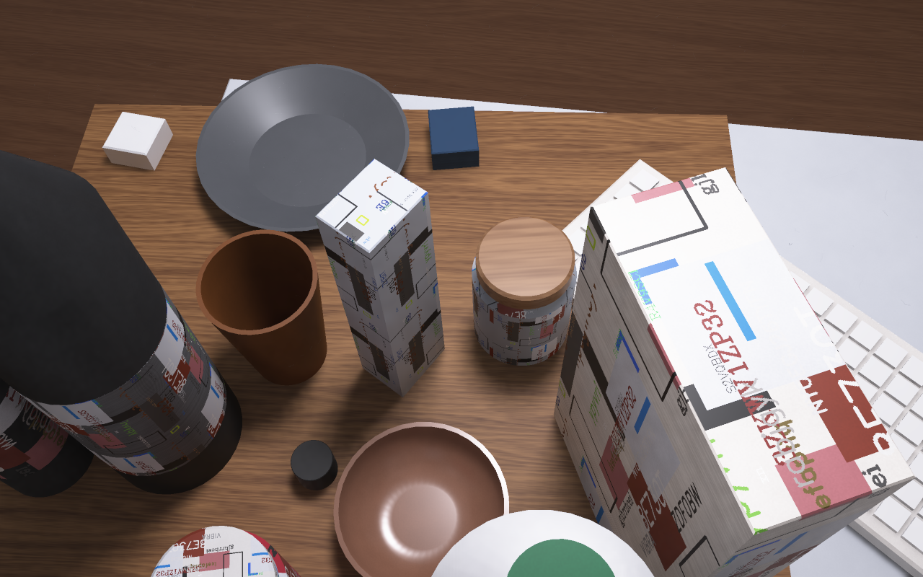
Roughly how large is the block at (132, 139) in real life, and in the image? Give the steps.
Actual size ≈ 4.4 cm
Opposite edges: (109, 135), (166, 146)
Size in the image = √((166 − 109)² + (146 − 135)²) = 58 px
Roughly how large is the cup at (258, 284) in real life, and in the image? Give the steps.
Actual size ≈ 10.6 cm
Opposite edges: (220, 244), (326, 355)
Size in the image = √((326 − 220)² + (355 − 244)²) = 153 px
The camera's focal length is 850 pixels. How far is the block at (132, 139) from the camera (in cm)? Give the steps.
Distance = focal length × actual size ÷ size in the image = 850 × 4.4 ÷ 58 = 64.5 cm
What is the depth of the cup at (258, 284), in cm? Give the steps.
Distance = focal length × actual size ÷ size in the image = 850 × 10.6 ÷ 153 = 58.9 cm
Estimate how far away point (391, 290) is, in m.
0.47
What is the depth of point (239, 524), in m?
0.54
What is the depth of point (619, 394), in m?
0.40
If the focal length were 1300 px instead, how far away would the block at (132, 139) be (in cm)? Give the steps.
Distance = focal length × actual size ÷ size in the image = 1300 × 4.4 ÷ 58 = 98.6 cm
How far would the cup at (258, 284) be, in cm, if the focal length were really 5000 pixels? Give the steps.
Distance = focal length × actual size ÷ size in the image = 5000 × 10.6 ÷ 153 = 346.4 cm
